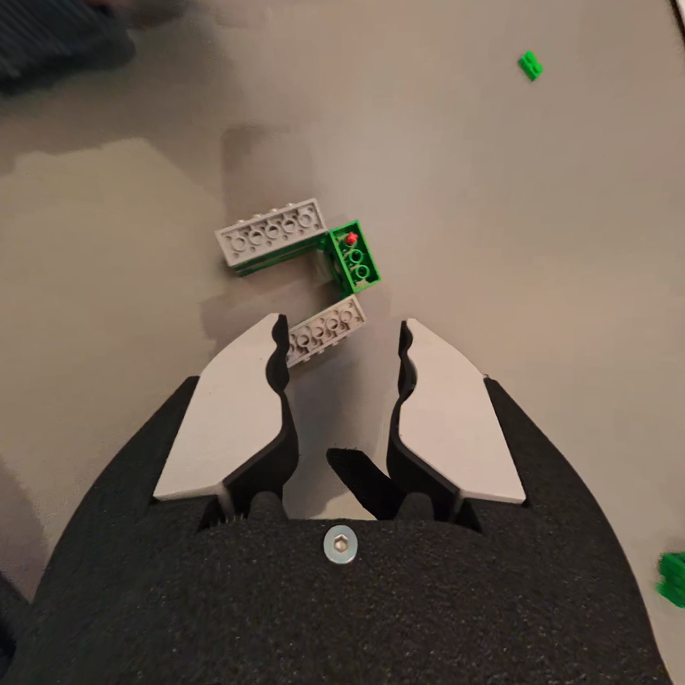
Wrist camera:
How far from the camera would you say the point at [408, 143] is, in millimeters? 179
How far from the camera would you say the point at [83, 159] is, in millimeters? 146
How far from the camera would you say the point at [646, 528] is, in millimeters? 240
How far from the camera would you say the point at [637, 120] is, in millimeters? 212
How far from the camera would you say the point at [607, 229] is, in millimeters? 213
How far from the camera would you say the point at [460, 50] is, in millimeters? 182
